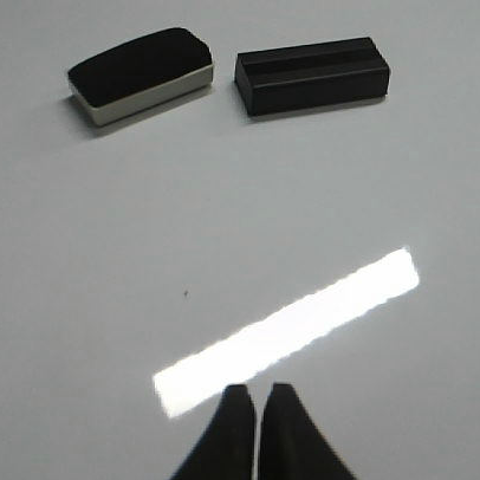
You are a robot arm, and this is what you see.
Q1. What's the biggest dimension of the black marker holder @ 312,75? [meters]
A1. 0.127 m.

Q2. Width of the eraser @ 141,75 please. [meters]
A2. 0.059 m.

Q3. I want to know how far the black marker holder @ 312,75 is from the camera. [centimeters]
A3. 48.1 cm.

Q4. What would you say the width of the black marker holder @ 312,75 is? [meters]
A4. 0.054 m.

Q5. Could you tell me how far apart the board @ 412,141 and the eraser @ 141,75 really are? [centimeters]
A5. 22.7 cm.

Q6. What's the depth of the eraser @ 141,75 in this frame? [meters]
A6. 0.474 m.

